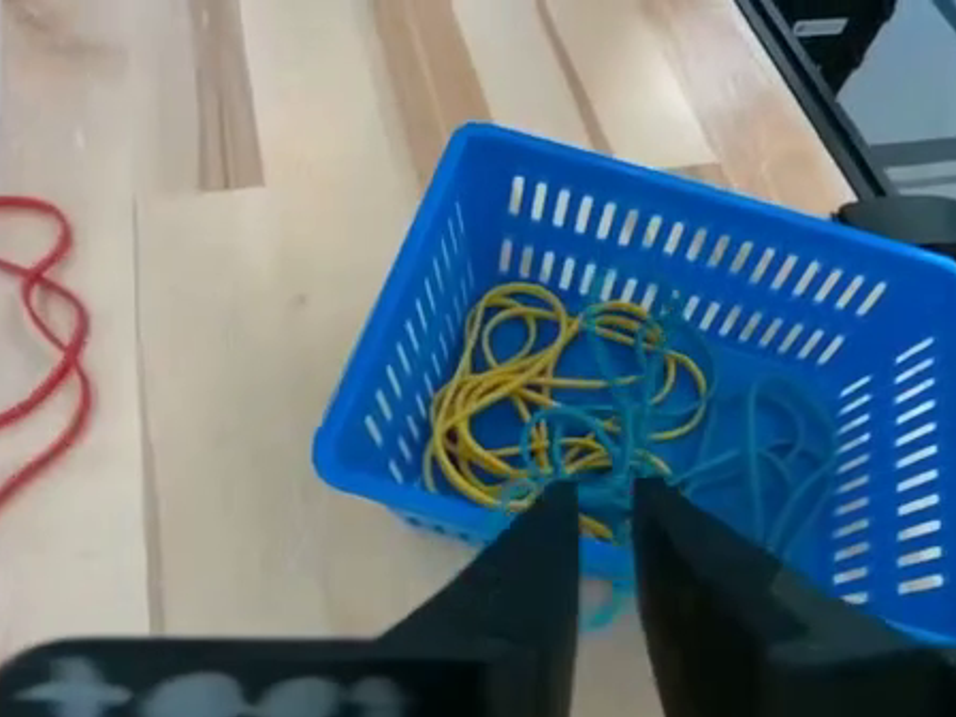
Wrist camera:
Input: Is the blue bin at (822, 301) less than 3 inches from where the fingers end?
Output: Nope.
